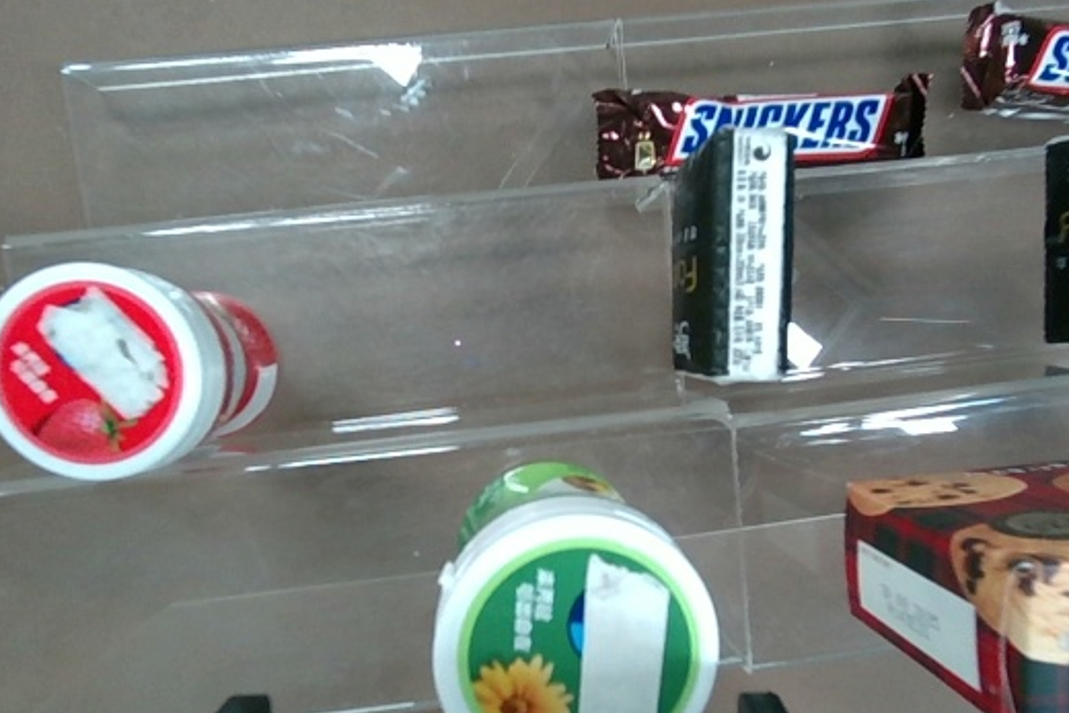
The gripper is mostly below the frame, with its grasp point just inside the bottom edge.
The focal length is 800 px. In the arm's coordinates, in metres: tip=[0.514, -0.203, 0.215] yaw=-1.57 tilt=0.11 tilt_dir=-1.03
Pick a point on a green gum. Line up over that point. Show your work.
Green gum: pixel (574, 635)
Going straight down, the gripper lands at: (508, 704)
Error right in the image: about 0.012 m
Error up in the image: about 0.016 m
Image right, in the arm's axes = (cos(yaw), sin(yaw)) = (cos(-1.57), sin(-1.57)) = (0.001, -1.000)
Image up, in the arm's axes = (-sin(yaw), cos(yaw)) = (1.000, 0.001)
Move = error right * image right + error up * image up = 0.012 * (0.001, -1.000) + 0.016 * (1.000, 0.001) = (0.016, -0.012) m
Target = tip + move = (0.514, -0.203) + (0.016, -0.012) = (0.530, -0.215) m
Length of the move = sqrt(0.016^2 + (-0.012)^2) = 0.02000 m
Already lined up (within 0.02 m)? 0.02000 >= 0.02, so no
